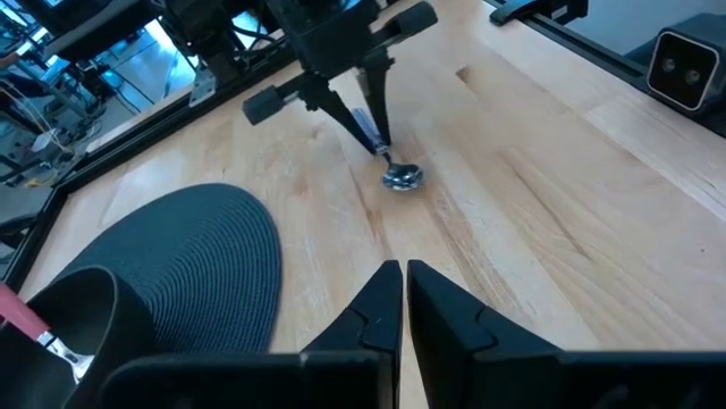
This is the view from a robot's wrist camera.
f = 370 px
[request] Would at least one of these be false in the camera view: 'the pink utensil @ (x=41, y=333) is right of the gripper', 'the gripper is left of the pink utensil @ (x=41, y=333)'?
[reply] yes
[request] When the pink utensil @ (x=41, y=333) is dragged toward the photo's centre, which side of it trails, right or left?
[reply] left
